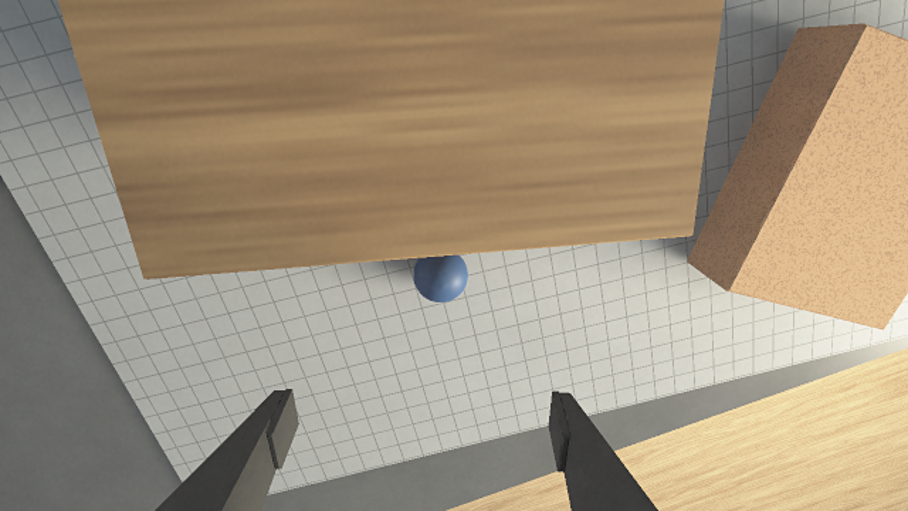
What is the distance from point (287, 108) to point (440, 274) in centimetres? 13.0 cm
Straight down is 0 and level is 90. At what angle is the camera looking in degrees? 22 deg
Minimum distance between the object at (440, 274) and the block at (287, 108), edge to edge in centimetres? 3.9 cm
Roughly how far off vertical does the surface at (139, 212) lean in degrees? 90 deg
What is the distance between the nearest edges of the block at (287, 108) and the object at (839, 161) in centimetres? 8.5 cm
